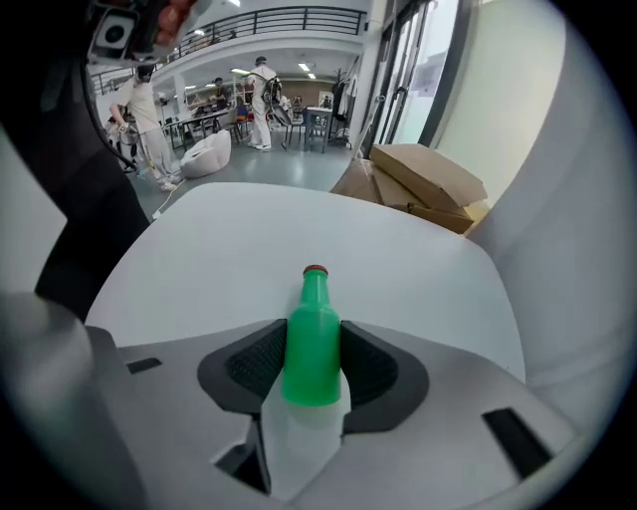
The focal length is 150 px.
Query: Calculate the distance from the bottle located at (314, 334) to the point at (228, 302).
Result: approximately 9 cm
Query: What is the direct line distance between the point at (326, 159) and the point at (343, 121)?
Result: approximately 151 cm
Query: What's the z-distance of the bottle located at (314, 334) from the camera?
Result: approximately 9 cm
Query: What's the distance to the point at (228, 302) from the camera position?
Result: approximately 13 cm
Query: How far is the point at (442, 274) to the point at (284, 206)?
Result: approximately 25 cm
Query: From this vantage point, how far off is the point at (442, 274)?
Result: approximately 17 cm
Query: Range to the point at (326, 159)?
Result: approximately 230 cm
